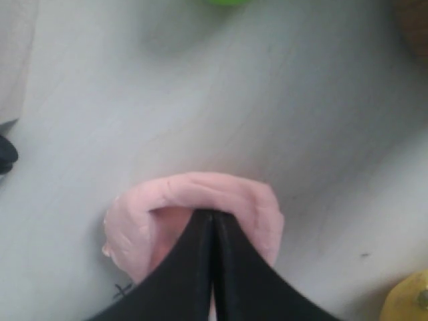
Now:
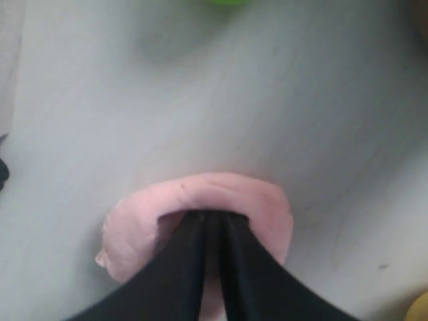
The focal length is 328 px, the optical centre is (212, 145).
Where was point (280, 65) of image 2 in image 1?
[272, 65]
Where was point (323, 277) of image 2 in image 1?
[307, 265]
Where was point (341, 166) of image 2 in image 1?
[326, 160]
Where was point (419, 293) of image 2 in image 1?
[397, 283]
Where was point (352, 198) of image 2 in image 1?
[335, 190]
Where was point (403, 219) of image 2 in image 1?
[382, 211]
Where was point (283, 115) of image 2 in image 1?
[274, 111]
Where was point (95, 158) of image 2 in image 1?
[98, 147]
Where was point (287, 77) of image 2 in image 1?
[279, 77]
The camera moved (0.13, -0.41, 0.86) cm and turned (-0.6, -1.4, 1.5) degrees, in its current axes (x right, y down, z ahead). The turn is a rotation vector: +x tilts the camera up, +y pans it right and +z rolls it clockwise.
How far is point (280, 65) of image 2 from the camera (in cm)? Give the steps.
Match in image 1: (272, 65)
Lens distortion: small
With the camera's turn undone = (272, 65) rotated by (0.6, 1.4, -1.5) degrees = (278, 59)
Disparity in y = 59 - 65 = -6 px, too small to triangulate
Depth ≈ 10.9 cm
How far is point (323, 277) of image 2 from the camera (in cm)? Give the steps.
Match in image 1: (307, 265)
Lens distortion: small
With the camera's turn undone = (307, 265) rotated by (0.6, 1.4, -1.5) degrees = (318, 259)
Disparity in y = 259 - 277 = -18 px
Pixels from centre = 259 - 145 = 114 px
Depth = (focal length · move down - pixels from centre · move ahead) / disparity = (328 · (-0.41) - 114 · 0.86) / (-18) = (-134.48 - 98.04) / (-18) = -232.52 / (-18) = 12.9 cm
